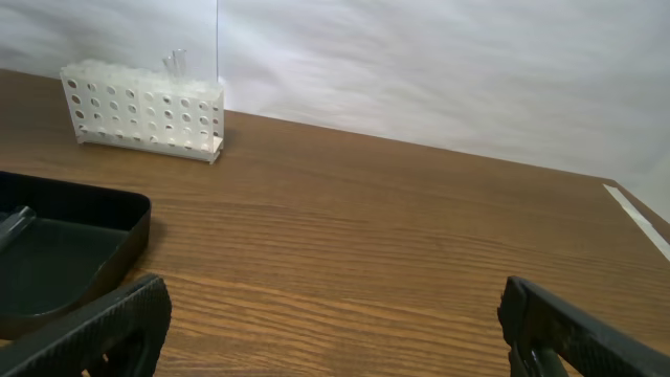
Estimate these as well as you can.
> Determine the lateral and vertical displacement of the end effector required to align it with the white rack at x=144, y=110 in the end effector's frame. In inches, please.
9.6 in to the left, 1.6 in down.
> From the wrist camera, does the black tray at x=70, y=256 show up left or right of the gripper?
Left.
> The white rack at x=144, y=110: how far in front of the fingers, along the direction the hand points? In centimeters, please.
34.8 cm.
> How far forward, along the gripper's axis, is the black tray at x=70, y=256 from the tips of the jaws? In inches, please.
6.1 in.
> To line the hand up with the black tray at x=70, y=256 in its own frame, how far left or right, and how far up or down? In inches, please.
9.1 in to the left, 4.5 in down.
